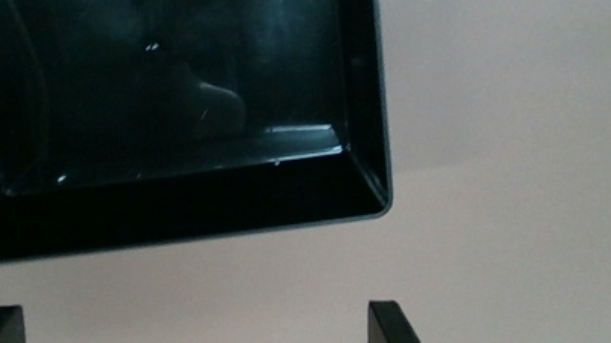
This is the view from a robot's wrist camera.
how far the box at x=170, y=203 from gripper fingers
(in centimeters) Format: JSON Answer: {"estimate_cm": 30.5}
